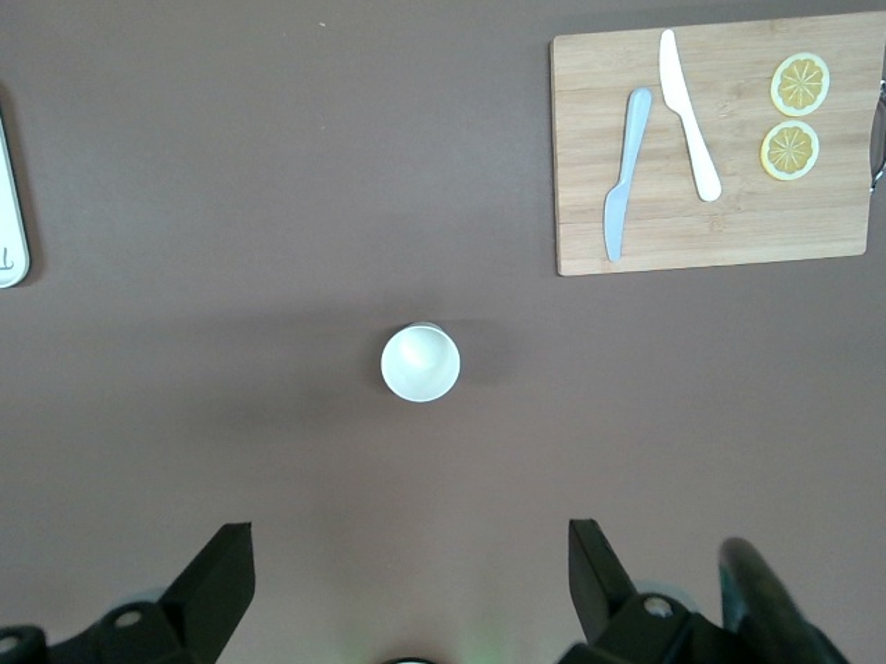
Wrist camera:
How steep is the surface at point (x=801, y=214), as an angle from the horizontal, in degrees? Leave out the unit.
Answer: 2
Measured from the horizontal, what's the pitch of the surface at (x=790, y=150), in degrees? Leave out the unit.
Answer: 2
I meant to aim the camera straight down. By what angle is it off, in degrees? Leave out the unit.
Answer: 11
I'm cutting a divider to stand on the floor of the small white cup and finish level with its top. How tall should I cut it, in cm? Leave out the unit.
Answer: 6.9
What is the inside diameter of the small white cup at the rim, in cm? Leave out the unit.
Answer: 6.6
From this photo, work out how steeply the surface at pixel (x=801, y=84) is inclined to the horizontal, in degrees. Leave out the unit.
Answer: 2
